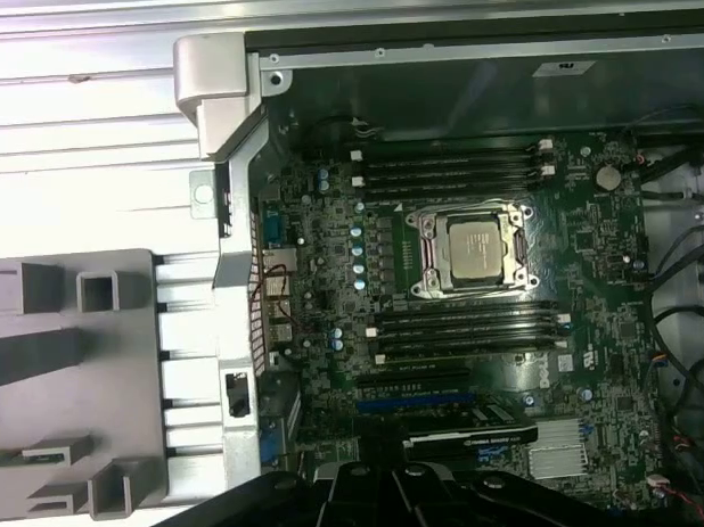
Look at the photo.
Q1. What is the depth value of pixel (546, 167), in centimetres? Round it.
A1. Pixel (546, 167) sits about 35 centimetres away.

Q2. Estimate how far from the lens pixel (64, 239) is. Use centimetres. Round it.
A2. Its depth is about 37 centimetres.

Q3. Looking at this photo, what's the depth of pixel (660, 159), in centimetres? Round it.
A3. I'd say 37 centimetres.

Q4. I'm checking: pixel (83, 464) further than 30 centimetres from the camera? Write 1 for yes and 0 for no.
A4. 1

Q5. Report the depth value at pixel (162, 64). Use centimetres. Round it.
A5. Maybe 38 centimetres.

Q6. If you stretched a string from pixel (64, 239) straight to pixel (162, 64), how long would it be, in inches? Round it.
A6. About 7 inches.

